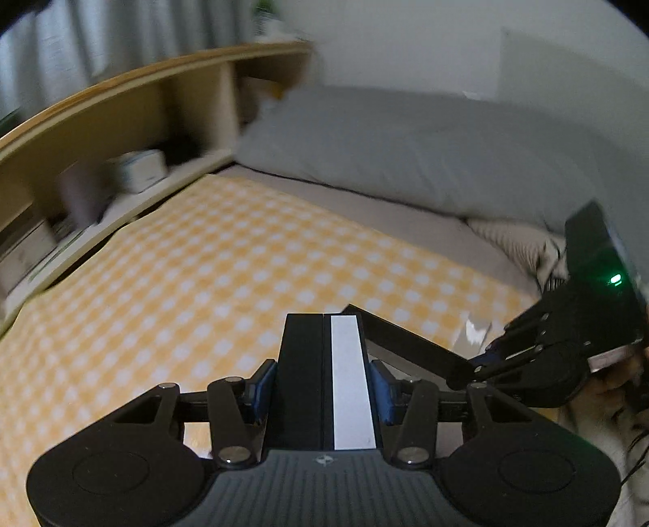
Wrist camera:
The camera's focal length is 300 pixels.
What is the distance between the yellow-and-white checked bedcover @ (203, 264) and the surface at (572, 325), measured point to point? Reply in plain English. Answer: As the crow flies, the yellow-and-white checked bedcover @ (203, 264) to the surface at (572, 325) is 44.0 centimeters.
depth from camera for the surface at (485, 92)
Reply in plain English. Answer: The estimated depth of the surface at (485, 92) from the camera is 54.8 centimeters.
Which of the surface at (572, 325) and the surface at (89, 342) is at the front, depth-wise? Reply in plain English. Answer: For the surface at (572, 325) versus the surface at (89, 342), closer to the camera is the surface at (572, 325).
